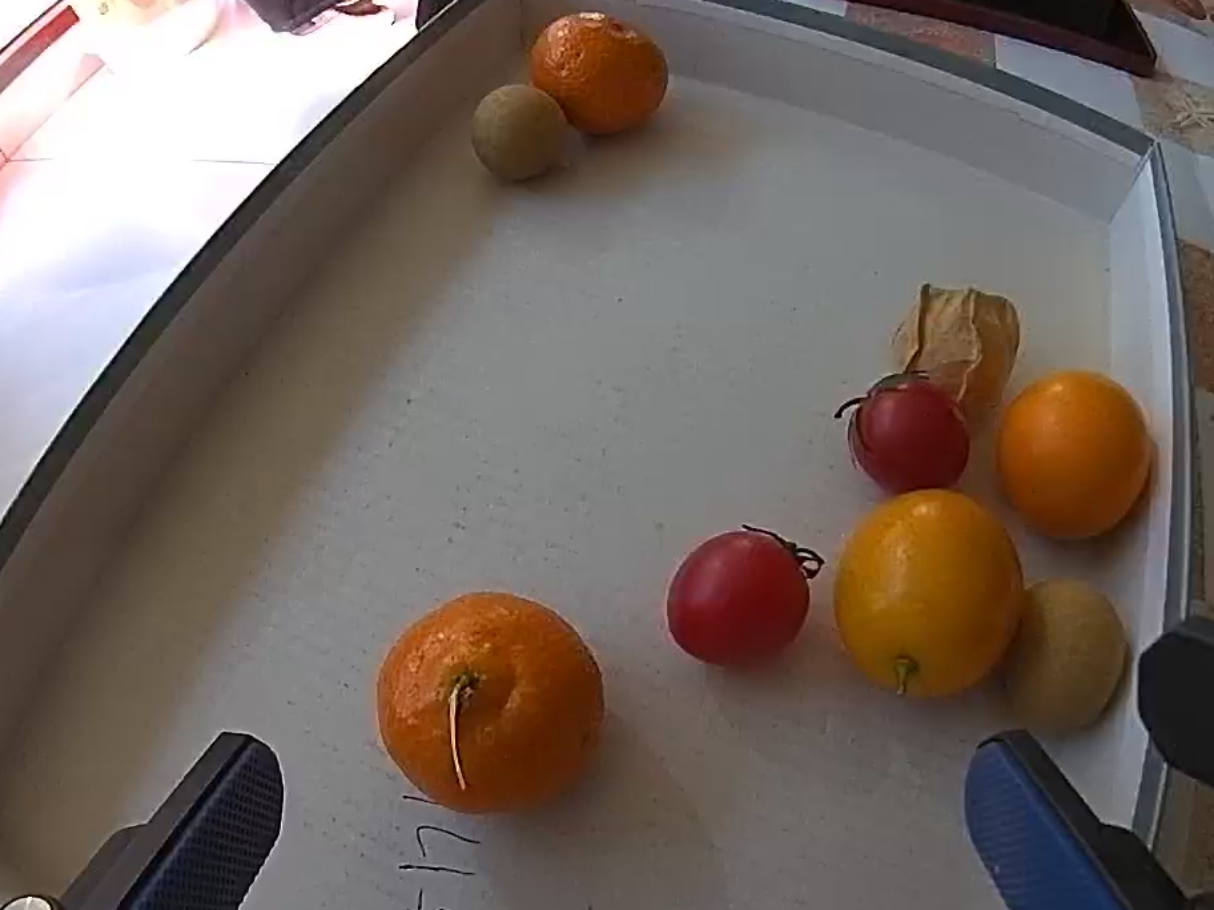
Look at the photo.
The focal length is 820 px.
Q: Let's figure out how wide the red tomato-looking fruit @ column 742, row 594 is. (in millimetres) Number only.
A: 22
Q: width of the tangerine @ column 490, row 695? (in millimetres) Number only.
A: 33
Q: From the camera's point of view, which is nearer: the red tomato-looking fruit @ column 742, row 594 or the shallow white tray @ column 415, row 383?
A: red tomato-looking fruit
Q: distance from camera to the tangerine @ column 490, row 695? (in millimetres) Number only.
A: 110
